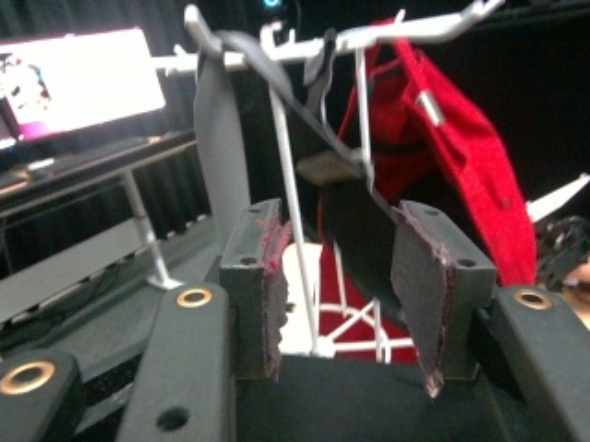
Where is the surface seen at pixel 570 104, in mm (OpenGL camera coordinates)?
(785, 334, -1116)

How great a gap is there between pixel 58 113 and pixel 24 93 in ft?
0.400

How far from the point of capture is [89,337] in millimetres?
1742

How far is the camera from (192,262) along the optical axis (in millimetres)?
2236

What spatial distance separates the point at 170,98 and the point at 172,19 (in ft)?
1.512

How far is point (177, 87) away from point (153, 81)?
689 mm

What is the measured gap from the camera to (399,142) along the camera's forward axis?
33.2 cm

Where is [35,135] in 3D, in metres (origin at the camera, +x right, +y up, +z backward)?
(-0.970, 0.322, -1.501)

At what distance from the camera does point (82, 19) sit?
1.993 metres

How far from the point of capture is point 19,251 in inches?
72.80

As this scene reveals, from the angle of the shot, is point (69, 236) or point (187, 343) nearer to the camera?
point (187, 343)

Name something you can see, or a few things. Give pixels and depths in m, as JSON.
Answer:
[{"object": "monitor", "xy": [65, 83], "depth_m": 1.544}]

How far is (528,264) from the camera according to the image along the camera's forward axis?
0.265 m

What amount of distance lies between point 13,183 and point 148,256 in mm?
1131

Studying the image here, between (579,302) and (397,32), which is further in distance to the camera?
(579,302)

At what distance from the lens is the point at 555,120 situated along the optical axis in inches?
45.50

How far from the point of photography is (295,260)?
2.700ft

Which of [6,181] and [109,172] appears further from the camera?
[6,181]
